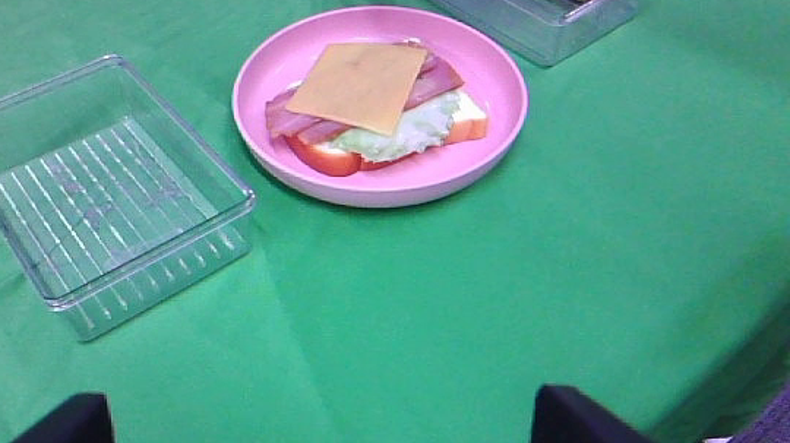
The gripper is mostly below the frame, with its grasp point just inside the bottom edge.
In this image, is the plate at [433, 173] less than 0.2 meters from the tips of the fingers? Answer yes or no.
no

